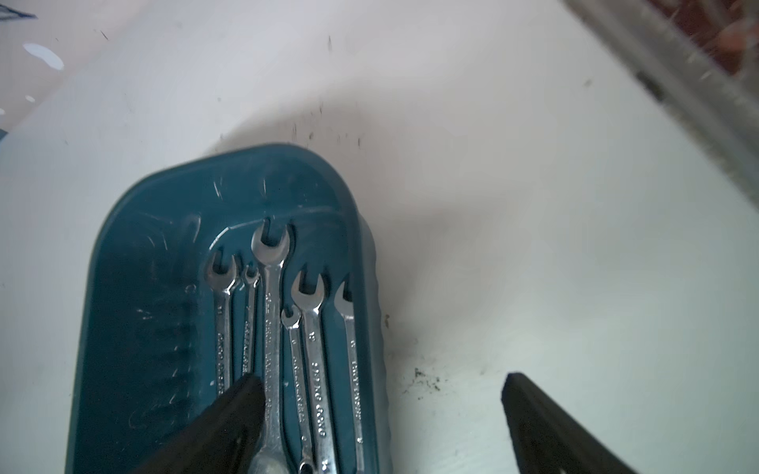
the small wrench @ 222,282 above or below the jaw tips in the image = Above
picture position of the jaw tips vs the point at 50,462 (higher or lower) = Higher
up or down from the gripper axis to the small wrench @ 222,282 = Down
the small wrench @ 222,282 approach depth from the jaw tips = 0.102 metres
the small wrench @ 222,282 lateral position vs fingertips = Left 0.120 metres
